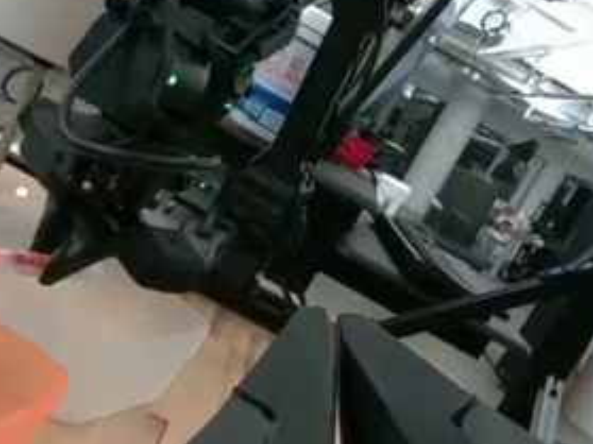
How much farther the surface at column 562, row 292 is than the surface at column 243, row 340 from the camera: 11.5 cm.
The segment joining the surface at column 137, row 389 and the surface at column 562, row 292 has a length of 52.0 cm.
The surface at column 313, row 413 and the surface at column 243, row 340 are 59.5 cm apart.
In this image, the depth of the surface at column 313, row 413 is roughly 7.1 cm.
